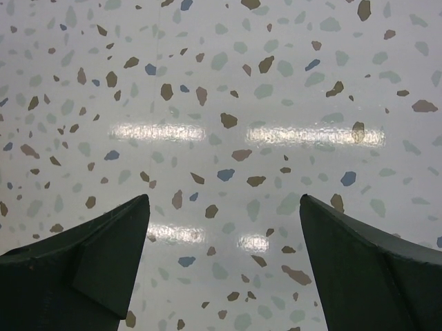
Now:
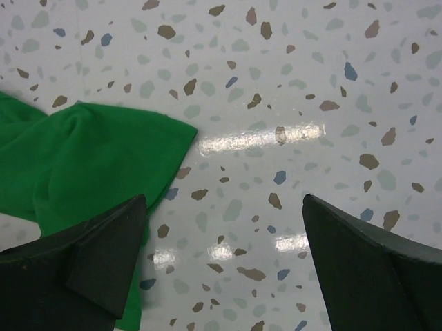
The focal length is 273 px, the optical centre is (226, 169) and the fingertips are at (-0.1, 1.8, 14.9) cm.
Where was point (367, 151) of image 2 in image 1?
out of view
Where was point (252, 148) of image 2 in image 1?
[323, 141]
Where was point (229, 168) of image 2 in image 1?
[293, 159]
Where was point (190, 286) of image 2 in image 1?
[229, 273]
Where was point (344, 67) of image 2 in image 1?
out of view
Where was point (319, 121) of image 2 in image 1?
[408, 122]
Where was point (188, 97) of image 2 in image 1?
[262, 75]
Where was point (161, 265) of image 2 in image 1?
[203, 246]
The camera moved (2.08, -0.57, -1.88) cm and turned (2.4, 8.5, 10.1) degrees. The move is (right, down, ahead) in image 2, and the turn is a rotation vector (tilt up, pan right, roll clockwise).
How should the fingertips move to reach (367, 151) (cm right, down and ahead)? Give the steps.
Match in image 1: out of view, so can't triangulate
Estimated depth ~ 29.0 cm
Right of the camera ~ 15.1 cm
Down from the camera ~ -2.0 cm
From the fingertips = (right, down, depth) - fingertips = (15.1, -2.0, 29.0) - (-0.1, 1.8, 14.9) = (15.2, -3.8, 14.1) cm
Between the fingers? no
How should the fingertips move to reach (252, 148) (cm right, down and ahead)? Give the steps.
Match in image 1: (323, 141)
Lens distortion: small
With the camera's turn undone = (323, 141) rotated by (-2.4, -8.5, -10.1) degrees = (274, 141)
Disparity in x = 274 - 252 = 22 px
Pixels from centre = 274 - 226 = 48 px
Depth = (focal length * move right - pixels from centre * move ahead) / disparity = (273 * 2.08 - 48 * (-1.88)) / 22 = (567.84 - (-90.24)) / 22 = 658.08 / 22 = 29.9 cm
Right of the camera = (x - centre x) * depth / focal length = (252 - 226) * 29.9 / 273 = 2.8 cm
Down from the camera = (y - centre y) * depth / focal length = (148 - 169) * 29.9 / 273 = -2.3 cm
From the fingertips = (right, down, depth) - fingertips = (2.8, -2.3, 29.9) - (-0.1, 1.8, 14.9) = (2.9, -4.1, 15.0) cm
Between the fingers? no
